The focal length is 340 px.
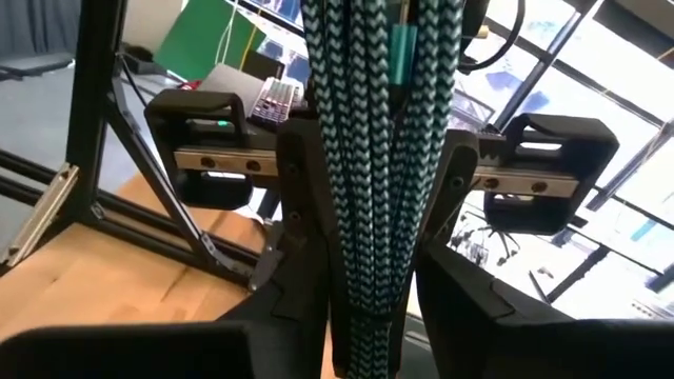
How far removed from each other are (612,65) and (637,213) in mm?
1733

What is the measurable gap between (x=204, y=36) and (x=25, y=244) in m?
2.86

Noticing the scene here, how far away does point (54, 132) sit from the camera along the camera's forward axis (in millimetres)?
1967

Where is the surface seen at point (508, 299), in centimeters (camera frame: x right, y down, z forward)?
(3.2, 2.1, 6.6)

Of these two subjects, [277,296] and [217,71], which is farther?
[217,71]

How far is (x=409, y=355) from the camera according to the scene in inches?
22.56

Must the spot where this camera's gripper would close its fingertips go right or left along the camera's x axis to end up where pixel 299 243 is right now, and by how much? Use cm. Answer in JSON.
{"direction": "left", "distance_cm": 2.9}

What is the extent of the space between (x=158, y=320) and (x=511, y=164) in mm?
519

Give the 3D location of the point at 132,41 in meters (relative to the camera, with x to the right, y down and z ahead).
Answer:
(-1.980, -1.400, 3.178)

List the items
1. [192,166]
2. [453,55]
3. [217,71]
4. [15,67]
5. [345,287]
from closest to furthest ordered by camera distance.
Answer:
[453,55], [345,287], [192,166], [217,71], [15,67]

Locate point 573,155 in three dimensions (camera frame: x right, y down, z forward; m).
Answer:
(0.094, -0.015, 0.139)

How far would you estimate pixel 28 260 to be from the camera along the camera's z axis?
1.554 feet

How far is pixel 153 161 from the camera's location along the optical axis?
0.51 metres

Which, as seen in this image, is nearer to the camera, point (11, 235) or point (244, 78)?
point (11, 235)

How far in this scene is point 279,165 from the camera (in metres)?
0.13

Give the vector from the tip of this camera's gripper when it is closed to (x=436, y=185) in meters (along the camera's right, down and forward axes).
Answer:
(0.023, -0.020, 0.013)

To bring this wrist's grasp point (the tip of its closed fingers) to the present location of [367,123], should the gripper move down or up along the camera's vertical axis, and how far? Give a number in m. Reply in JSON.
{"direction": "up", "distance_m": 0.032}

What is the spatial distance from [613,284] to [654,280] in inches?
34.68

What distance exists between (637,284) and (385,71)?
18.840ft

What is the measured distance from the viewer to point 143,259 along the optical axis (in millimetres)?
558

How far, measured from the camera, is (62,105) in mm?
2202

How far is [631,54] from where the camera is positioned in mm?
3274

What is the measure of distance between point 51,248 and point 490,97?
12.311 feet

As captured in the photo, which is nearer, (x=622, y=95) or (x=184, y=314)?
(x=184, y=314)

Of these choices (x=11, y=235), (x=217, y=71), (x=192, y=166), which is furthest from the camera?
(x=217, y=71)

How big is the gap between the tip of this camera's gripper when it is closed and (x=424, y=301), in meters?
0.03

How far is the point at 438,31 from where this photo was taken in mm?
63
